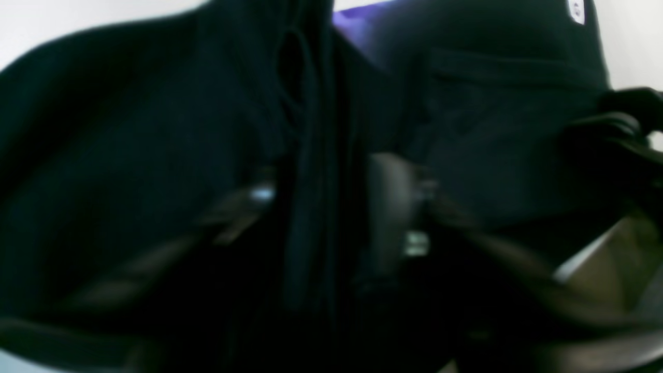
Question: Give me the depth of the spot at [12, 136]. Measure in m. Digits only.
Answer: 0.107

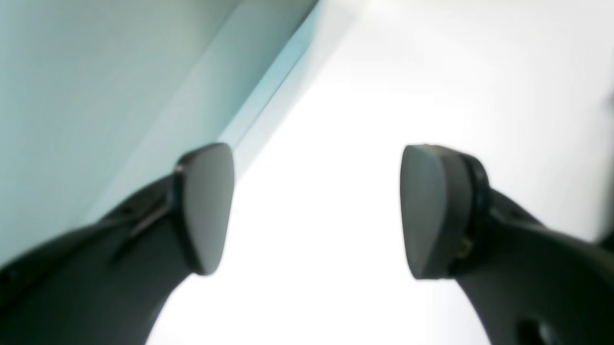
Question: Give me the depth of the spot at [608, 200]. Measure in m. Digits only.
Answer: 0.183

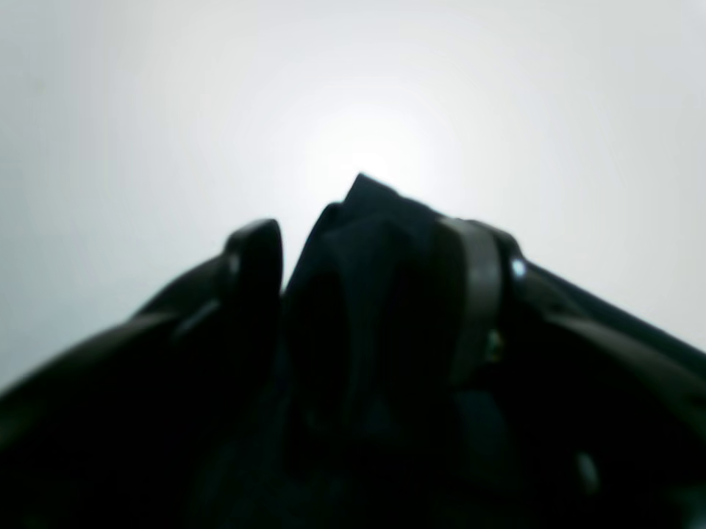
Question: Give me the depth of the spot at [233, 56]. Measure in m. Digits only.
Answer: 0.166

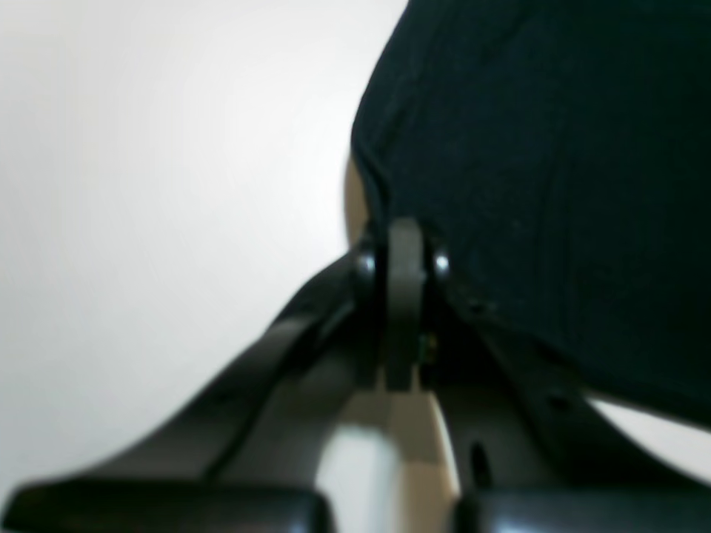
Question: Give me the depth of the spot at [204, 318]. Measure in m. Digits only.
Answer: 0.135

